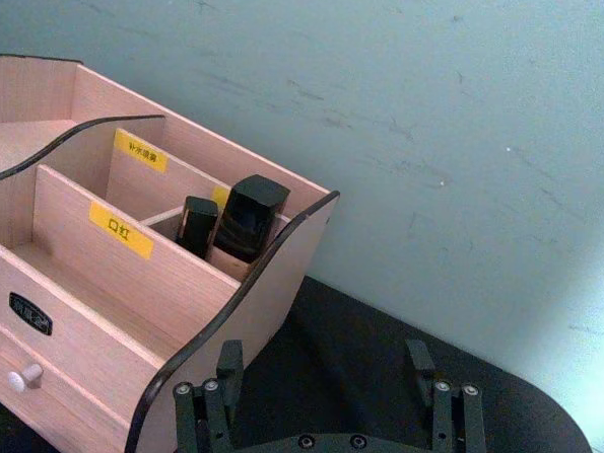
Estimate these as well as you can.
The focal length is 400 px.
| 3D dist the spot at pixel (83,86) to the spot at pixel (61,33) (mm) | 129 |
| 3D dist the spot at pixel (108,275) to the spot at pixel (347,316) (mm) | 234 |
| 3D dist the spot at pixel (342,36) to the spot at pixel (460,341) (mm) | 334 |
| nearest to cam (the spot at pixel (347,316)|the spot at pixel (186,422)) | spot at pixel (186,422) |
